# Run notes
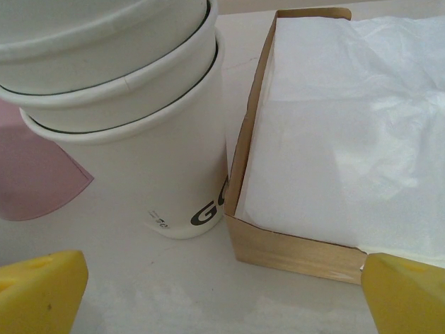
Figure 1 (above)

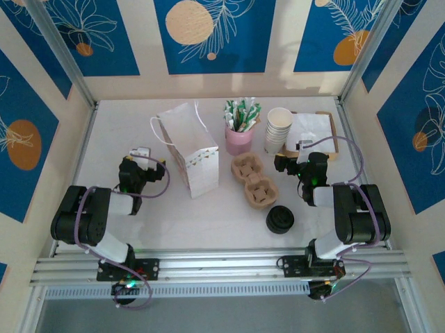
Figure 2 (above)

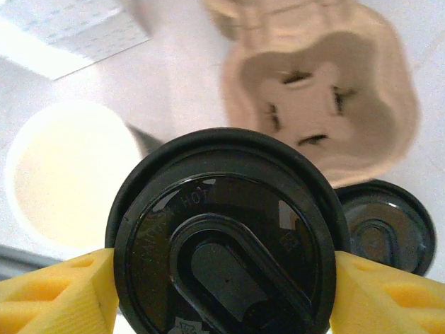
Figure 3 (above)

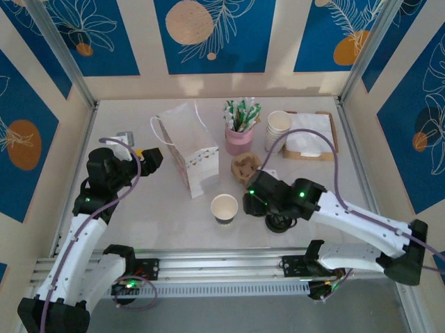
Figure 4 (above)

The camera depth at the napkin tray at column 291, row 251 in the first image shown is 0.129 m.
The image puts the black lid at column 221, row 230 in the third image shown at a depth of 0.081 m.
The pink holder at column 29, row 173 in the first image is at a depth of 0.184 m.
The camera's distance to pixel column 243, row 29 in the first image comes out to 0.350 m.
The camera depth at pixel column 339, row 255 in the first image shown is 0.119 m.
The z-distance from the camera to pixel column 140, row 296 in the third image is 0.087 m.
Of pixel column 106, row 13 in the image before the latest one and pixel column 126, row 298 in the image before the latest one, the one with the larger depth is pixel column 106, row 13 in the image before the latest one.
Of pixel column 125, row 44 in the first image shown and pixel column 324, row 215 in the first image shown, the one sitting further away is pixel column 324, row 215 in the first image shown.
